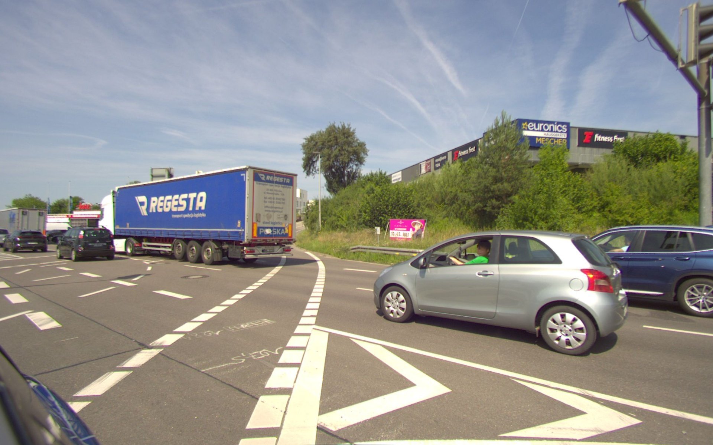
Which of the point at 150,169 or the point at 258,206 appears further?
the point at 150,169

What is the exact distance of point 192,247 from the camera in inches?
671

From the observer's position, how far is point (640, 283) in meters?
4.07

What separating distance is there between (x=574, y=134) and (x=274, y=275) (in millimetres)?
44264

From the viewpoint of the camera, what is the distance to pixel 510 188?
25.3m

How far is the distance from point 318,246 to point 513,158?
47.1 ft

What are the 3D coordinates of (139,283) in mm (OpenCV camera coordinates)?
(-6072, 1734, 10626)

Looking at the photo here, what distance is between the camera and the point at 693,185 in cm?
2272

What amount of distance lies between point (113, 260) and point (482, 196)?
891 inches

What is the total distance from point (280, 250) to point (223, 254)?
2.51 metres

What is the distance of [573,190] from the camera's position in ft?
81.1

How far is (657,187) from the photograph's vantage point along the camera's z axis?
24.4 m

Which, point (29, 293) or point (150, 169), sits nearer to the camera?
point (29, 293)

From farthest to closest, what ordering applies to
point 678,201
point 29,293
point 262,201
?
1. point 678,201
2. point 262,201
3. point 29,293

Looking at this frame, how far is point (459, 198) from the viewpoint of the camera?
3363 centimetres

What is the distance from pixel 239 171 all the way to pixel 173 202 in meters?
5.51

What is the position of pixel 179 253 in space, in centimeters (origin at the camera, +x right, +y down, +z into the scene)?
(-858, 159, 1849)

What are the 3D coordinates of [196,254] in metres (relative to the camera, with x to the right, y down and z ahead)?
(-6.92, 1.46, 16.60)

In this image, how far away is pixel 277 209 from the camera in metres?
14.4

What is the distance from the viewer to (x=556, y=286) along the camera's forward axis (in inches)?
177

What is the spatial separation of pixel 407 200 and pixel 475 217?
222 inches

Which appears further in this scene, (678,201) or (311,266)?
(678,201)

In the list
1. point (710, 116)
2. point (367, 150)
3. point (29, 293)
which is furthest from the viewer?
point (367, 150)
